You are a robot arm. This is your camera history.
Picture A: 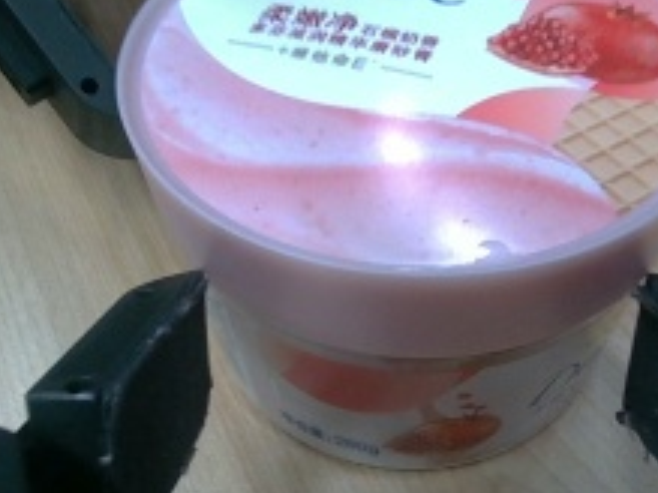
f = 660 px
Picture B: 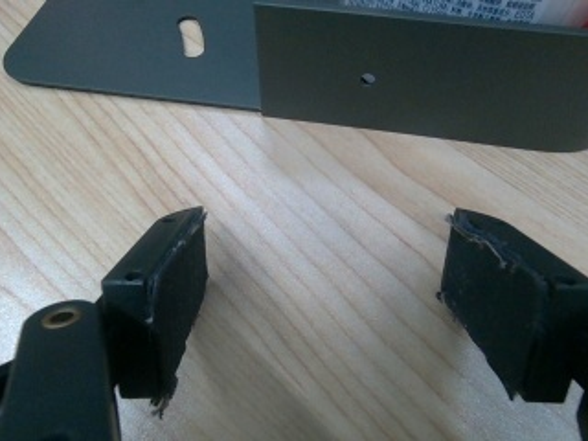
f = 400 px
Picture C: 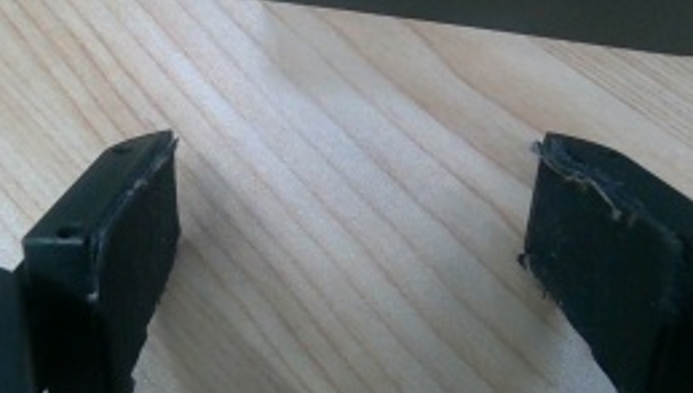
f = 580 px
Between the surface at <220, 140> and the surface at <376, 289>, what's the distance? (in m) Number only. 0.042
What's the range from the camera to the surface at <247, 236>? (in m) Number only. 0.107
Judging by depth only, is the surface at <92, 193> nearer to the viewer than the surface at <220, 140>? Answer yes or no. Yes
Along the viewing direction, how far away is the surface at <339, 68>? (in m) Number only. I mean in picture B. 0.116
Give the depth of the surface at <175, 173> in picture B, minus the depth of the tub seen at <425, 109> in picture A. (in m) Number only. 0.029
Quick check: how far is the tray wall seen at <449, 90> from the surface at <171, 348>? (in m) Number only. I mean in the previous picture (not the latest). 0.102
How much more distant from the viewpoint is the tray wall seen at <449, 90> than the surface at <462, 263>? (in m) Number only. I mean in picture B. 0.031
